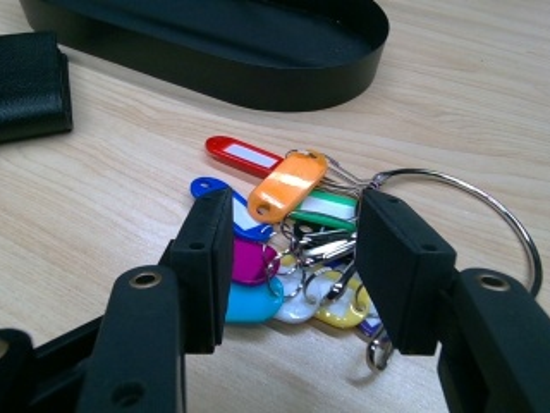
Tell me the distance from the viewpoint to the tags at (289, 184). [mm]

The depth is 177 mm.

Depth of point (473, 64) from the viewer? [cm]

About 29.8 cm from the camera.

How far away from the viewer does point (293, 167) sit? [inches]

Depth: 7.2 in.

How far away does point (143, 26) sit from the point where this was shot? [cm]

Somewhere near 29.3 cm.

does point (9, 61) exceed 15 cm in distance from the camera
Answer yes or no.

yes

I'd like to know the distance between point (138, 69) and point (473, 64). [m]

roughly 0.255 m

